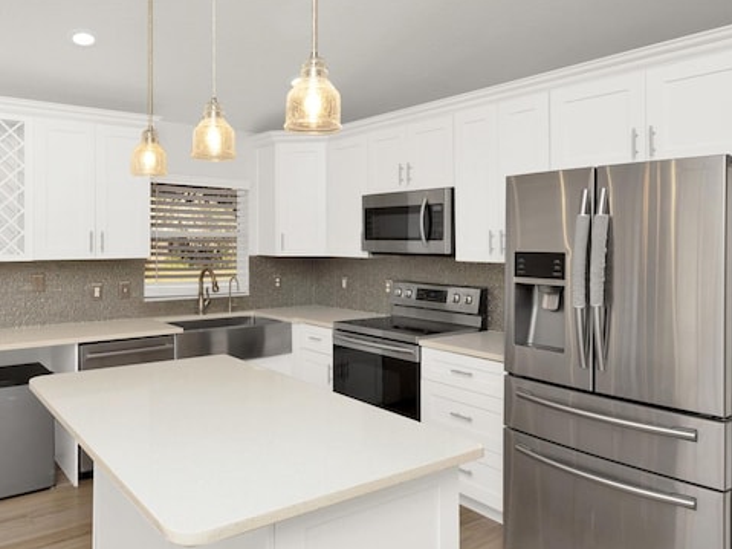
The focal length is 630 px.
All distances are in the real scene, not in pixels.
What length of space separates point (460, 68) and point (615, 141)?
1.00m

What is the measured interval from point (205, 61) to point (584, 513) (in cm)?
291

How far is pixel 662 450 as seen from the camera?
87.9 inches

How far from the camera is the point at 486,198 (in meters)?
3.59

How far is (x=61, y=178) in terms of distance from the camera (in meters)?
3.88

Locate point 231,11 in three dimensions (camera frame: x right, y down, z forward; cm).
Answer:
(-60, -118, 283)

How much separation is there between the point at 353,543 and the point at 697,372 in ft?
4.44

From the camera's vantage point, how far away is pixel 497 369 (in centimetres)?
311

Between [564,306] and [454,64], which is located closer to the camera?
[564,306]

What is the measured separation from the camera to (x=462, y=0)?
2.68 meters

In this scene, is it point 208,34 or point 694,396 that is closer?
point 694,396

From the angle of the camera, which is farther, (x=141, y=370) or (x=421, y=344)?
(x=421, y=344)

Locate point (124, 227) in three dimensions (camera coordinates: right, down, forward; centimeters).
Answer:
(-160, -31, 414)

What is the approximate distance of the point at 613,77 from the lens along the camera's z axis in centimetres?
292

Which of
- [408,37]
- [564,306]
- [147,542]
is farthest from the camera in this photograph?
[408,37]

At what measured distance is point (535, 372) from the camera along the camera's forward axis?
265cm

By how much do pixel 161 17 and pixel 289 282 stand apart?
278cm

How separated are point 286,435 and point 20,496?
101 inches

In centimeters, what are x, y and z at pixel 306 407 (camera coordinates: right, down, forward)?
(-20, 46, 213)

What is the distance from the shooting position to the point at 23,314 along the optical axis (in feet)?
13.3

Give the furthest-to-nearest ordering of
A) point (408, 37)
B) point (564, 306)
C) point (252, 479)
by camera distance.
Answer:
point (408, 37)
point (564, 306)
point (252, 479)

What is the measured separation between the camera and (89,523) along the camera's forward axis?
318 cm

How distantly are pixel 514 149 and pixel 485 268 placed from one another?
90cm
